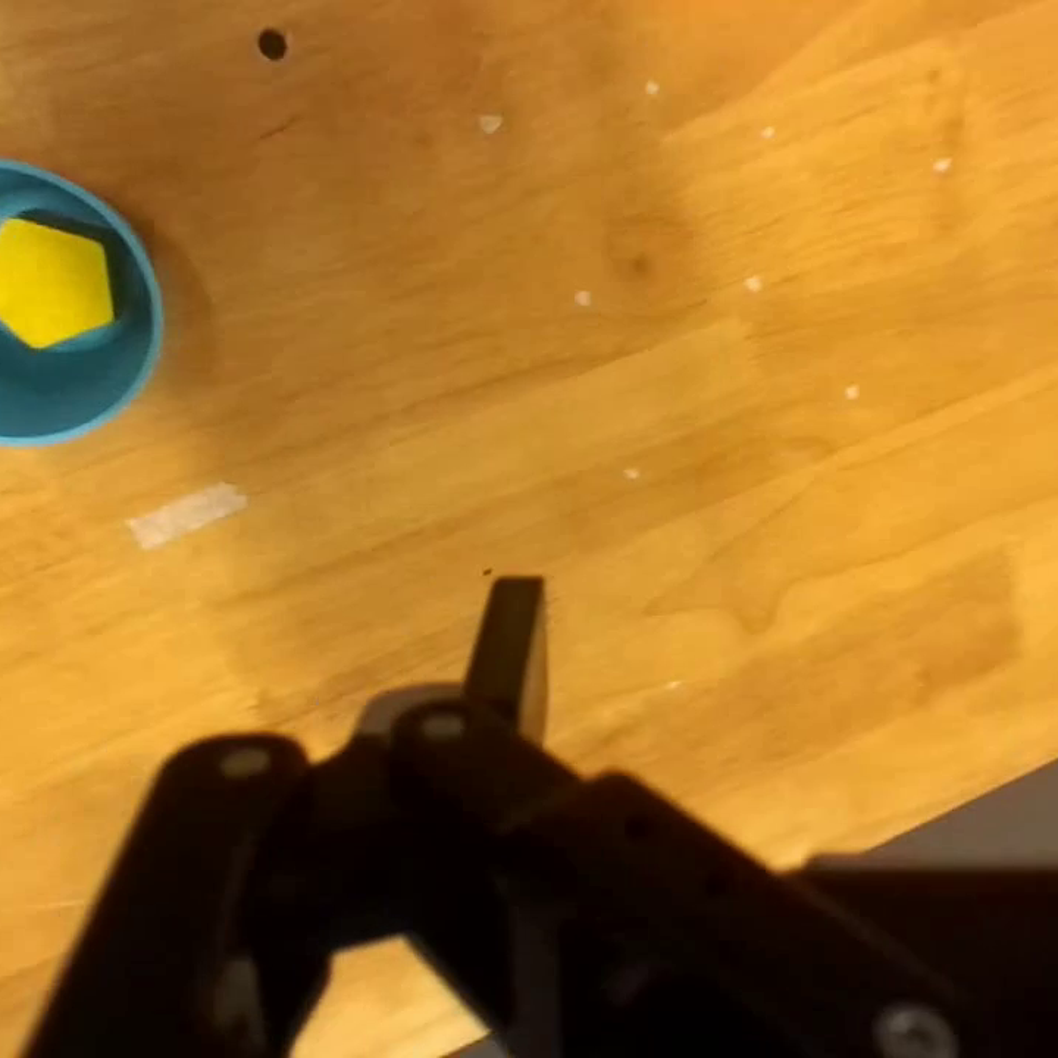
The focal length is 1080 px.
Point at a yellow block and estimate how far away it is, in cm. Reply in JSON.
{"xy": [44, 281], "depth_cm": 35.5}
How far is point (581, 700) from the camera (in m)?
0.479
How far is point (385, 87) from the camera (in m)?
0.375
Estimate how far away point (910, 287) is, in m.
0.462
